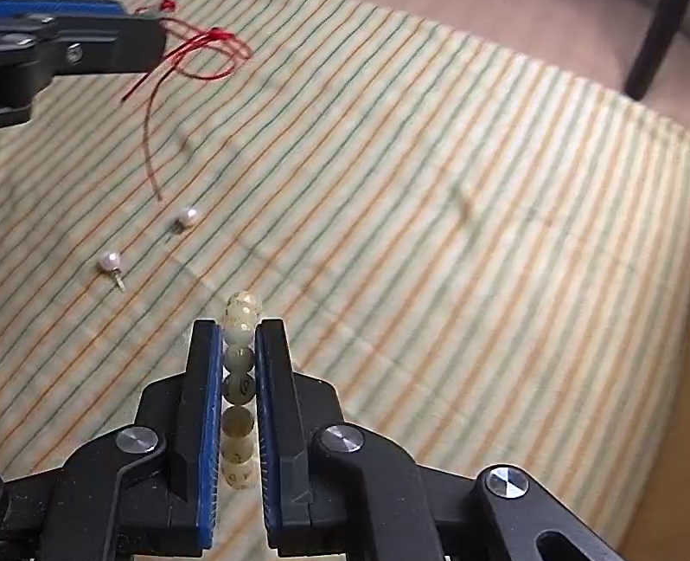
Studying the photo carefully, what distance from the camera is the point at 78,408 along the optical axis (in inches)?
7.28

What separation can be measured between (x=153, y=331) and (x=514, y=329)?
14.3cm

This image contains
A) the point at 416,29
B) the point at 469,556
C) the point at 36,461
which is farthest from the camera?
the point at 416,29

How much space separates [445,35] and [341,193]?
4.92 inches

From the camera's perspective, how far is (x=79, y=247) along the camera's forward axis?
213mm

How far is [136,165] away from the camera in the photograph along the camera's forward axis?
23.3cm

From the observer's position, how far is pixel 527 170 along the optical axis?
24.1cm

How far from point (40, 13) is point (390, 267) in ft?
0.518

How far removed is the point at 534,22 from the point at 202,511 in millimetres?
327

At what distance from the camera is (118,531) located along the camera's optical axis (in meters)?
0.066

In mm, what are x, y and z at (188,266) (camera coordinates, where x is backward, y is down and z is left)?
(-213, -5, 64)

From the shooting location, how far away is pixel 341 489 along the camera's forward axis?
80mm

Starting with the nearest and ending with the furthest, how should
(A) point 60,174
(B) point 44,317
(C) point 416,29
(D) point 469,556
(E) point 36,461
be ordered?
(D) point 469,556, (E) point 36,461, (B) point 44,317, (A) point 60,174, (C) point 416,29

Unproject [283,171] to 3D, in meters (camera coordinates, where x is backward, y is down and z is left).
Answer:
(-0.235, -0.049, 0.027)

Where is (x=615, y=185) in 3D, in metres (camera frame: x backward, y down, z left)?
(-0.240, -0.041, -0.137)

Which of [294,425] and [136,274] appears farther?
[136,274]

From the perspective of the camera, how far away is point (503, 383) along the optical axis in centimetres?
19.7

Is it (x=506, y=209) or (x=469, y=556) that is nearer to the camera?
(x=469, y=556)

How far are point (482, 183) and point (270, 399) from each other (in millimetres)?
175

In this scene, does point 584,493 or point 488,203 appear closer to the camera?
point 584,493

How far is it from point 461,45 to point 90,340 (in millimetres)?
244

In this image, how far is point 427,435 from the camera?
0.188 metres

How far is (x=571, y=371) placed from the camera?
20.0cm
